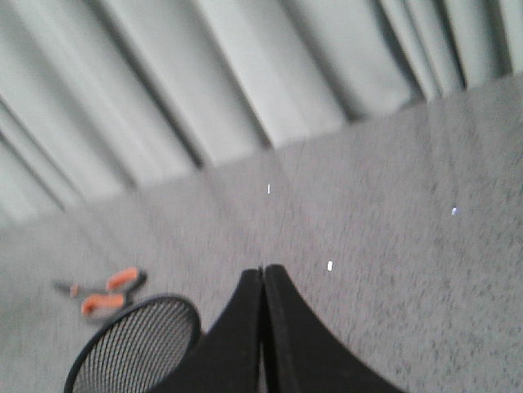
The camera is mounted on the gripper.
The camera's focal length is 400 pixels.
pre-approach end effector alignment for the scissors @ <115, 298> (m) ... left by 0.172, down by 0.217
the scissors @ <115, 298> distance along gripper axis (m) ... 0.302
